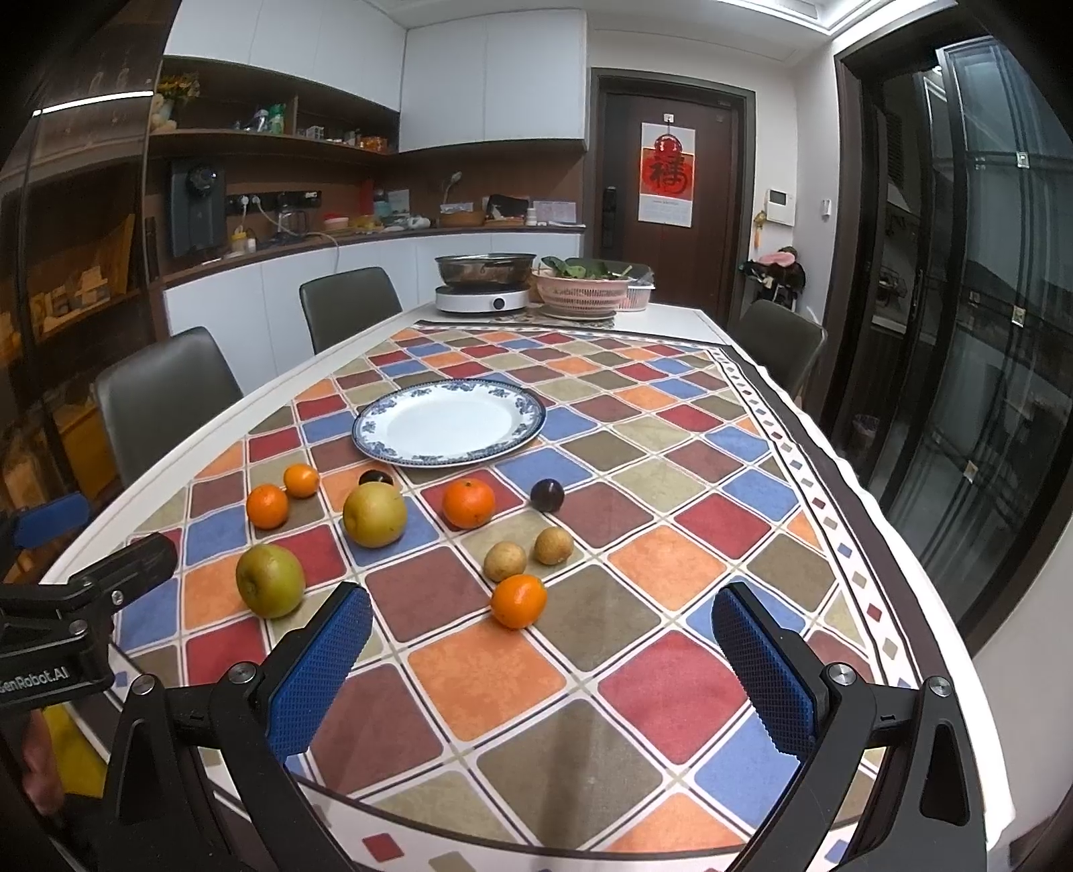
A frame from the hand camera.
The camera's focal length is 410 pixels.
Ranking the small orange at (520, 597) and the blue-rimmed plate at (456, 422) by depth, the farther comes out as the blue-rimmed plate.
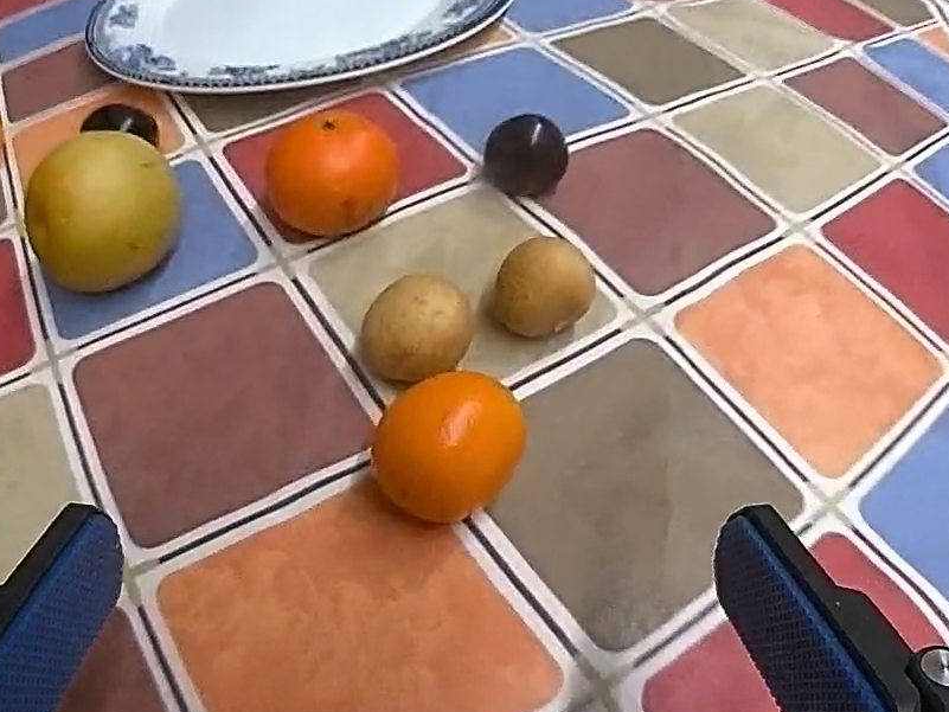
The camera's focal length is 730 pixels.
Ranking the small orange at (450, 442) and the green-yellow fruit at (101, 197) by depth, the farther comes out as the green-yellow fruit.
